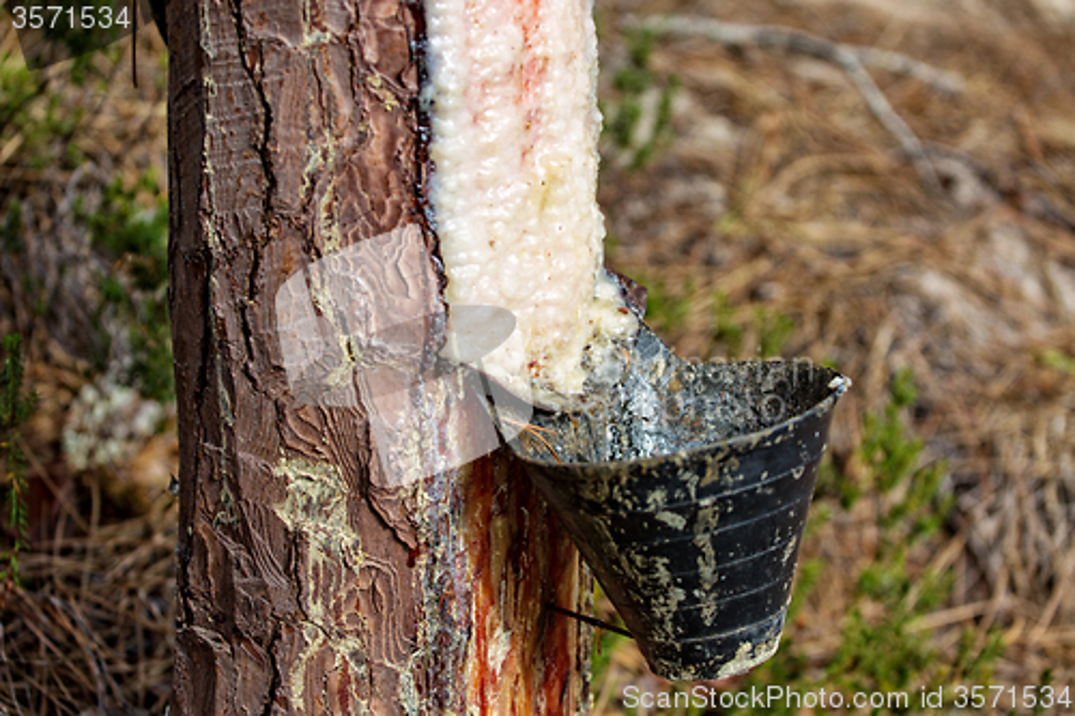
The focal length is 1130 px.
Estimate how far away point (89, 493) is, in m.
0.882
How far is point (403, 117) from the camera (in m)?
0.460
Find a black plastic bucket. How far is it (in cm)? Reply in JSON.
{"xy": [693, 499], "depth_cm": 45.6}
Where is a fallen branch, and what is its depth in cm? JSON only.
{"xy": [830, 54], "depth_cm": 154.4}
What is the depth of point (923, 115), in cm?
146.9
